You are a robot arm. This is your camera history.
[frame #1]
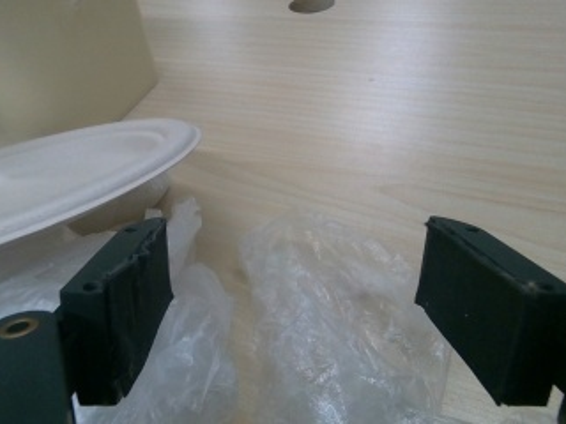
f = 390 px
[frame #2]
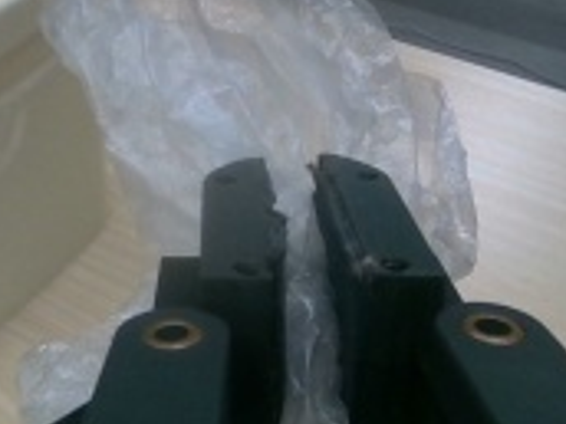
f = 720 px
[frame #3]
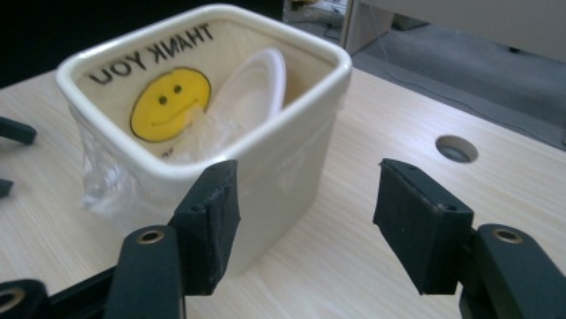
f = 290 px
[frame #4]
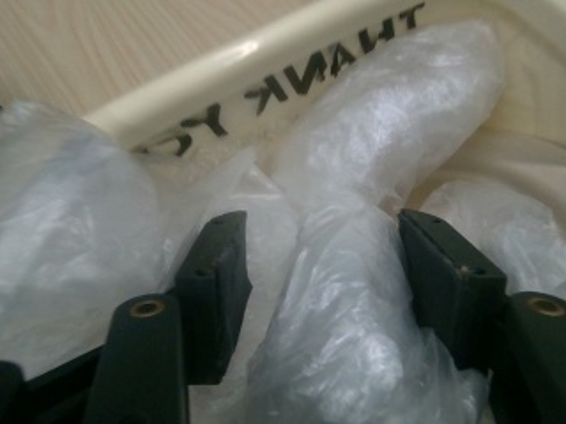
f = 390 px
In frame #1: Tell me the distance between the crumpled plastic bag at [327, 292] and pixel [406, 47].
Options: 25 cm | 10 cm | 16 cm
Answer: 25 cm
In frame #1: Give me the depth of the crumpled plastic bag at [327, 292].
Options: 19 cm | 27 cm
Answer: 19 cm
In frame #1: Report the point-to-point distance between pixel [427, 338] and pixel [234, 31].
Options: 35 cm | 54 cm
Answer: 35 cm
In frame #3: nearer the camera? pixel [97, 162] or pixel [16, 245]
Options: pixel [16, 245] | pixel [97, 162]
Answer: pixel [97, 162]
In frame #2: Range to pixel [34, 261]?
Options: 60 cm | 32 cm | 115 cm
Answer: 32 cm
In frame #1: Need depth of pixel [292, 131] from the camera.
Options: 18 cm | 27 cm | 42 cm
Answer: 27 cm
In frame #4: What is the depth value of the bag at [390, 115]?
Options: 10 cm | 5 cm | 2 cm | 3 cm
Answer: 10 cm
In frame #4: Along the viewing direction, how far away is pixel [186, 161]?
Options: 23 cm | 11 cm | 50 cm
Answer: 11 cm
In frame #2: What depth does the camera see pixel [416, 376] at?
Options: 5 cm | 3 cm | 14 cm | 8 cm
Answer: 8 cm
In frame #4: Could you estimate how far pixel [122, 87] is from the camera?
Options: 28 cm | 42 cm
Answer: 28 cm
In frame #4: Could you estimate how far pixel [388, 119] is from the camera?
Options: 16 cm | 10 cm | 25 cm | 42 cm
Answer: 10 cm
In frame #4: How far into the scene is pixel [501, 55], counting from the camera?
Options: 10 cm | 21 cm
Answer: 10 cm
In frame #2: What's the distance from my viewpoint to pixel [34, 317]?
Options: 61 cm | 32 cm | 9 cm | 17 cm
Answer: 32 cm
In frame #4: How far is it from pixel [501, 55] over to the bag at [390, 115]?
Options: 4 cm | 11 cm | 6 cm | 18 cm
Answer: 4 cm
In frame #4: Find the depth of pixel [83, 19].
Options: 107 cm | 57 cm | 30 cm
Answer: 30 cm
